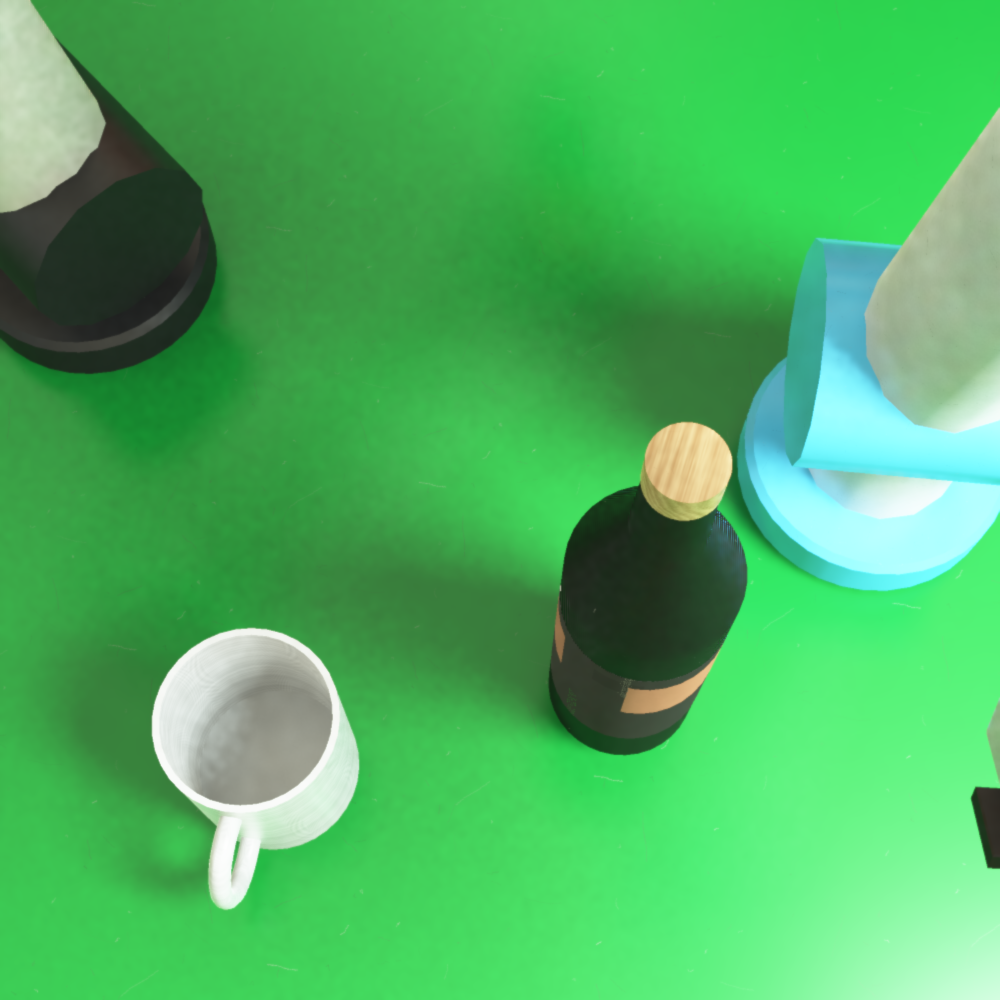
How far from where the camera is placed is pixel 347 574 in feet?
2.716

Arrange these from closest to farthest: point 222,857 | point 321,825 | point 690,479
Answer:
point 690,479 → point 222,857 → point 321,825

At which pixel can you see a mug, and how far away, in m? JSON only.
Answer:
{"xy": [255, 747], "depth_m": 0.789}

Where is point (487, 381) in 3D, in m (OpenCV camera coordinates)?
(-0.007, -0.067, 0.870)

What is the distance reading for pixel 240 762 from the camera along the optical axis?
0.786m

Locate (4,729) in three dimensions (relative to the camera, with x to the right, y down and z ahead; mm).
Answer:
(-257, 119, 796)

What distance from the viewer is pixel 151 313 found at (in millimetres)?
845

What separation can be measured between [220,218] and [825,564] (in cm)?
40.5

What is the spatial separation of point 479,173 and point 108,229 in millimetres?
245

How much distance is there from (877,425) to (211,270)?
39.7 cm

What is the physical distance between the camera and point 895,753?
794 millimetres

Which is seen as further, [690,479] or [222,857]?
[222,857]

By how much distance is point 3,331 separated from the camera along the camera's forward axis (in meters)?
0.847

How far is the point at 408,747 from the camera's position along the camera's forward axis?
0.794m

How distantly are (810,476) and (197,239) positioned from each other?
364mm

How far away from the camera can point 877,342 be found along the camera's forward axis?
2.148ft

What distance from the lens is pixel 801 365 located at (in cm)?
73.2

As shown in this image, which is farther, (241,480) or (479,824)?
(241,480)
